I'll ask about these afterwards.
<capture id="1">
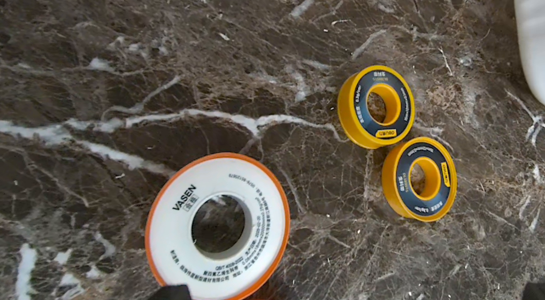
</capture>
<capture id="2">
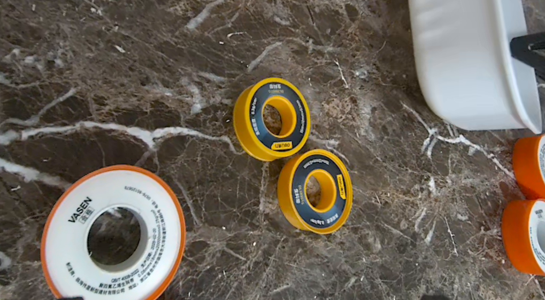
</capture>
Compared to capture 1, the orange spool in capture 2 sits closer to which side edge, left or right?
Left
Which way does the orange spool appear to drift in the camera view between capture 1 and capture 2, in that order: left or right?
Left
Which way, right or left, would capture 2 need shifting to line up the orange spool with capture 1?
Right
